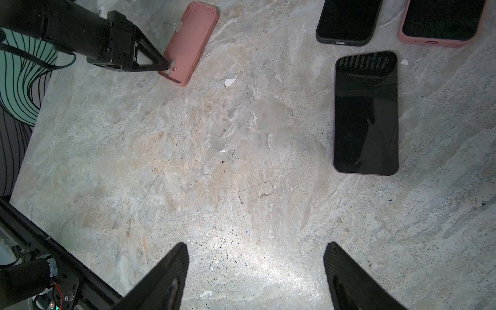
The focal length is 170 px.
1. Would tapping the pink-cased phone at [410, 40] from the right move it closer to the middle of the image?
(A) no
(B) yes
(B)
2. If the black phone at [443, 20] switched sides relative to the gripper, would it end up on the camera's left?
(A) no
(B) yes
(B)
